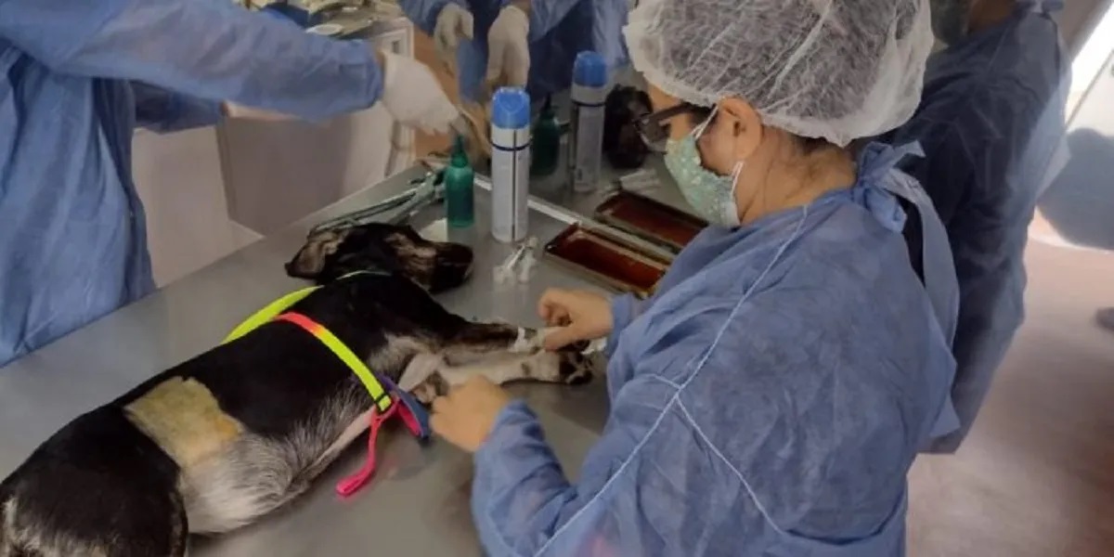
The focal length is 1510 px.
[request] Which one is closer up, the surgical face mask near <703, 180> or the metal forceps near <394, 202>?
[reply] the surgical face mask
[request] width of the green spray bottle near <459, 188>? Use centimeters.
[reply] 4.5 cm
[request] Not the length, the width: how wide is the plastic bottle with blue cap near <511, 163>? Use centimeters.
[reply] 5.4 cm
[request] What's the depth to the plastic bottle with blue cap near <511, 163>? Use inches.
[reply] 85.5 in
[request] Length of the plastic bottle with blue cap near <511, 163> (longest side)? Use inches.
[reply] 8.8 in
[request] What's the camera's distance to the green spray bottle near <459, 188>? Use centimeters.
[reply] 223.3 cm
